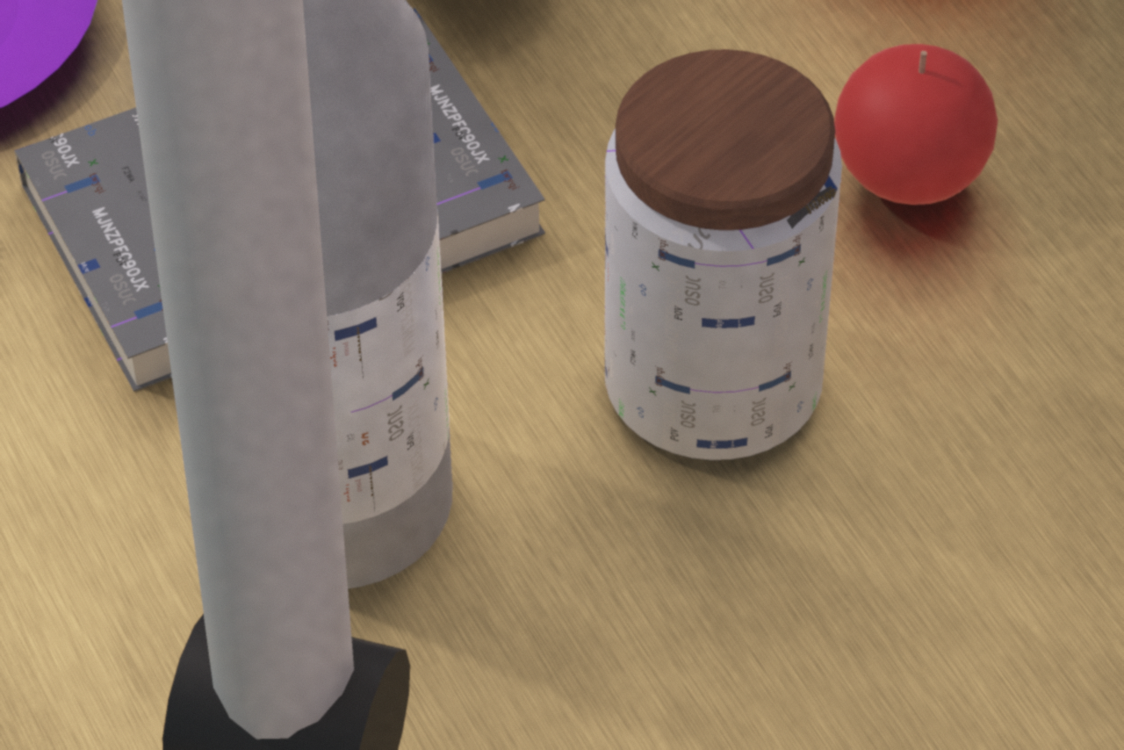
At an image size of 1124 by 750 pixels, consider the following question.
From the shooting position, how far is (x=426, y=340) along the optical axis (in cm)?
110.7

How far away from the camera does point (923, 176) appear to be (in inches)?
49.73

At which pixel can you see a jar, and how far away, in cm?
[719, 253], 111.9 cm

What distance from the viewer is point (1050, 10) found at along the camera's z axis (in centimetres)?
136.9

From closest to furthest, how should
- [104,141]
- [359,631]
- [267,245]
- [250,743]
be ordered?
[267,245]
[250,743]
[359,631]
[104,141]

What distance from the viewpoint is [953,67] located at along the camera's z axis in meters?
1.267

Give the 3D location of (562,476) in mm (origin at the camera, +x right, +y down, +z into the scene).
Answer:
(0, 38, 1214)

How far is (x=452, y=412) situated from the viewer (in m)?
1.234

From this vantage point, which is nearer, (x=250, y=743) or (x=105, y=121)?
(x=250, y=743)

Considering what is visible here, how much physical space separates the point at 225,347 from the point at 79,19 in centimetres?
52.3

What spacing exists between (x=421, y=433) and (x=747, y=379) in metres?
0.125

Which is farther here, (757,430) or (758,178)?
(757,430)

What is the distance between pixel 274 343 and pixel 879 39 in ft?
1.828

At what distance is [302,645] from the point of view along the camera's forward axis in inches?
37.90

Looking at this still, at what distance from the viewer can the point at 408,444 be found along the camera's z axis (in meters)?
1.135

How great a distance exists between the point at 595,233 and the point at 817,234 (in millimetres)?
174

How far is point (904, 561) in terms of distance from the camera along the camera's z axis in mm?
1188

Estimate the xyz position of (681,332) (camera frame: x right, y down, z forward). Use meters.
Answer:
(0.043, -0.015, 1.157)
